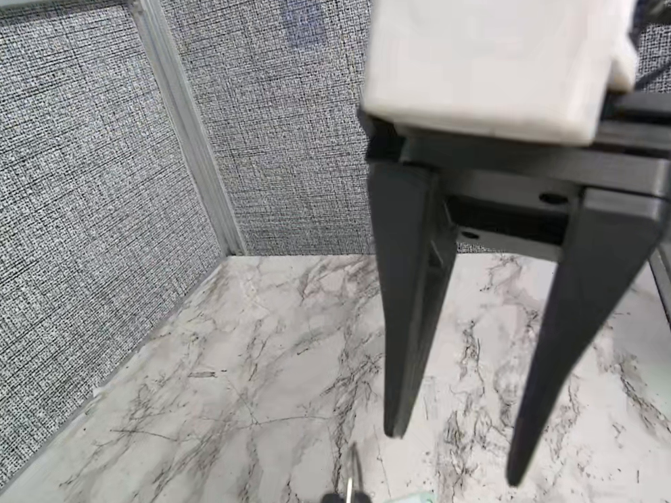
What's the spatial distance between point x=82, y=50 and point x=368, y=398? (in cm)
61.6 cm.
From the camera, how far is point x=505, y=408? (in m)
0.459 m.
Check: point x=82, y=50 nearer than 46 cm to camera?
Nope.
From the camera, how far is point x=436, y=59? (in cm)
6.2 cm.
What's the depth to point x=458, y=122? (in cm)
6.3 cm.
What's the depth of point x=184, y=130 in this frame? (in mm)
849 mm.
